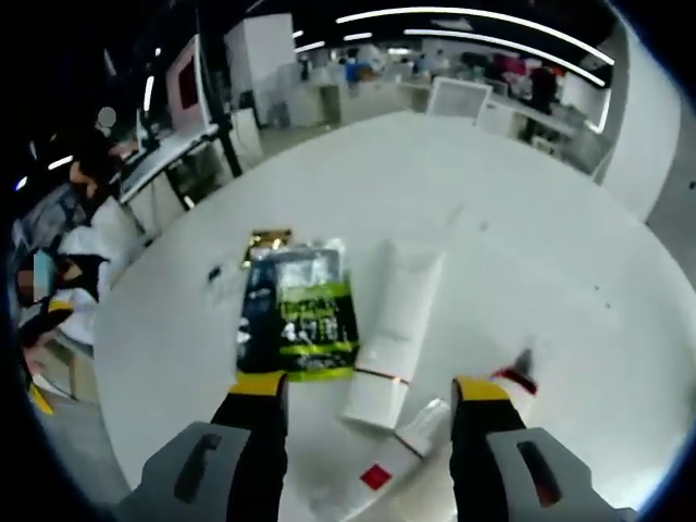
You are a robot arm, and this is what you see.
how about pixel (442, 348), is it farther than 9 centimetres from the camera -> yes
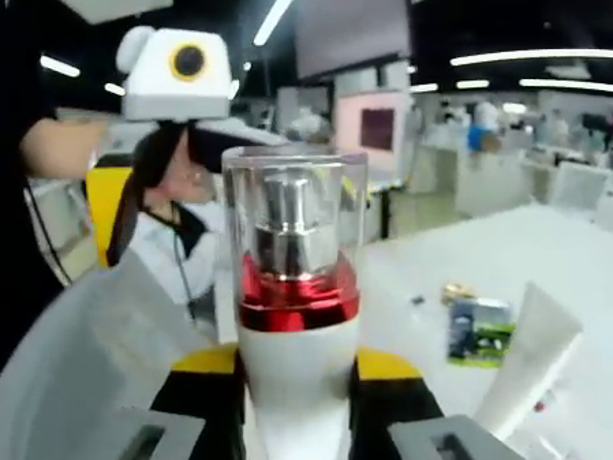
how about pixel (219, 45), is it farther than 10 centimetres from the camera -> yes
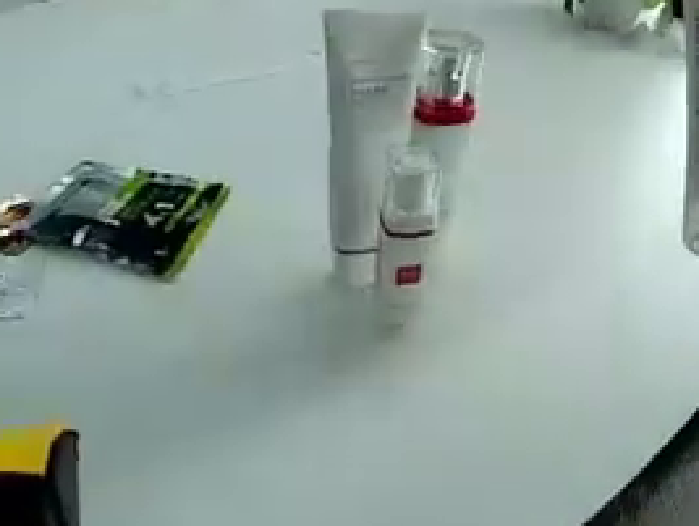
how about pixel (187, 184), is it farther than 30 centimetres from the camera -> yes
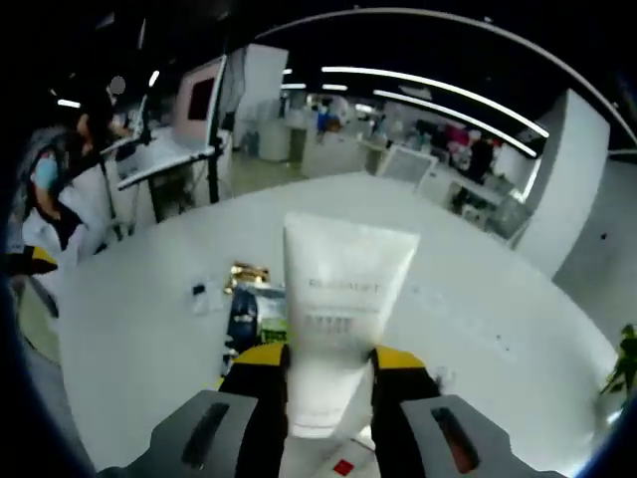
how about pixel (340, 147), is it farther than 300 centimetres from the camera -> no
